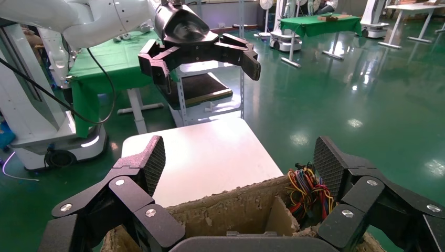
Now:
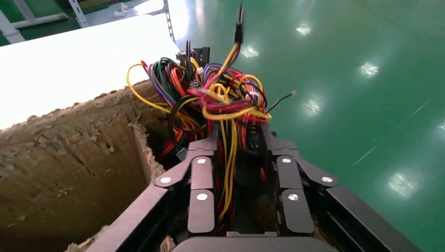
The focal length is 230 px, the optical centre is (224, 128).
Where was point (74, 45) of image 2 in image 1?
[192, 136]
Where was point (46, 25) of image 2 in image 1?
[147, 111]
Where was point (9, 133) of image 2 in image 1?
[231, 193]
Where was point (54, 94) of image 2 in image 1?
[183, 168]
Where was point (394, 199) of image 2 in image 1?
out of view
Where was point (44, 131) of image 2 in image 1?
[242, 194]
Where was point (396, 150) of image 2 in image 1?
out of view
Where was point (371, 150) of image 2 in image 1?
out of view
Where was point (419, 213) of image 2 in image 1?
out of view
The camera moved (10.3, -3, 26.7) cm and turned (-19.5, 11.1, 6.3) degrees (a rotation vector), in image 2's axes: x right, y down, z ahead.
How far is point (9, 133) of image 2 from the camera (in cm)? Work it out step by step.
Match in image 1: (231, 193)
Lens distortion: small
With the camera's turn undone = (231, 193) rotated by (19.5, -11.1, -6.3) degrees = (189, 115)
Shift in x = 189 - 9 = 180 px
Pixels from centre = 189 - 224 = -35 px
Depth = (focal length × move right - pixels from centre × move ahead) / shift = (230 × 10.3 - (-35) × 26.7) / 180 = (2369 - (-934.5)) / 180 = 3303.5 / 180 = 18.4 cm
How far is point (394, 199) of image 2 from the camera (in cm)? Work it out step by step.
Match in image 1: out of view, so can't triangulate
Estimated depth ≈ 111.8 cm
